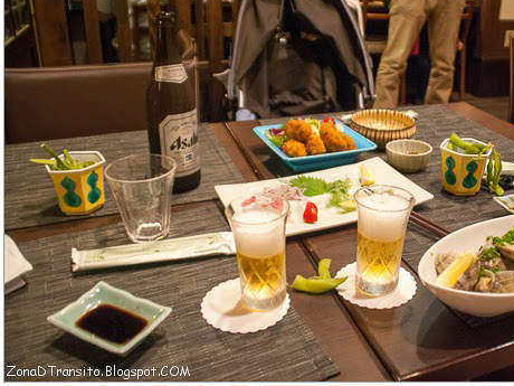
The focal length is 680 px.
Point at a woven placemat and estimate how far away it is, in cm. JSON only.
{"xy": [170, 336], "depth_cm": 68.9}
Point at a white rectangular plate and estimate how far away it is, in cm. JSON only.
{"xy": [320, 201], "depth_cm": 92.1}
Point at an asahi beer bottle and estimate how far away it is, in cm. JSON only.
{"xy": [173, 107], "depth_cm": 93.0}
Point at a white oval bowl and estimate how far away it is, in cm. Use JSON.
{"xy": [496, 227], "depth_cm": 79.7}
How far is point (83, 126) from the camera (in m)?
1.292
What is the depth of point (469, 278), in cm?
70.4
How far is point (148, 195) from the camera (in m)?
0.831
